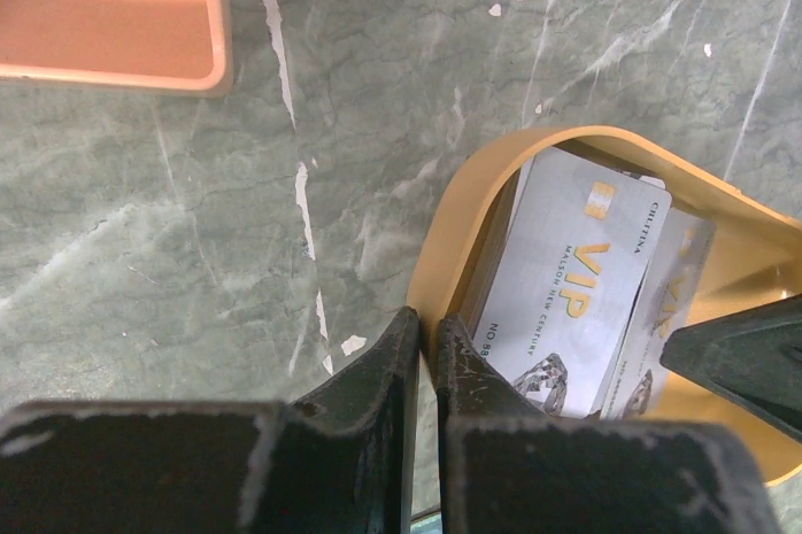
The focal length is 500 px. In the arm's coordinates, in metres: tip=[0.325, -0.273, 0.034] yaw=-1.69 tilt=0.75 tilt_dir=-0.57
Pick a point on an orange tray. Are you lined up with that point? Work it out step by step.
Orange tray: pixel (135, 35)
Where the gripper would land if lowered vertically: (405, 293)
Gap right in the picture ≈ -0.073 m
Gap up in the picture ≈ 0.078 m
Picture right, in the arm's axes = (cos(yaw), sin(yaw)) = (cos(-1.69), sin(-1.69)) = (-0.119, -0.993)
Picture up, in the arm's axes = (-sin(yaw), cos(yaw)) = (0.993, -0.119)
Move = gap right × picture right + gap up × picture up = -0.073 × (-0.119, -0.993) + 0.078 × (0.993, -0.119) = (0.086, 0.063) m
Goal = tip + move = (0.325, -0.273) + (0.086, 0.063) = (0.411, -0.210) m
Distance to move = √(0.086² + 0.063²) = 0.107 m
Lined up (within 0.02 m)? 0.107 ≥ 0.02, so no
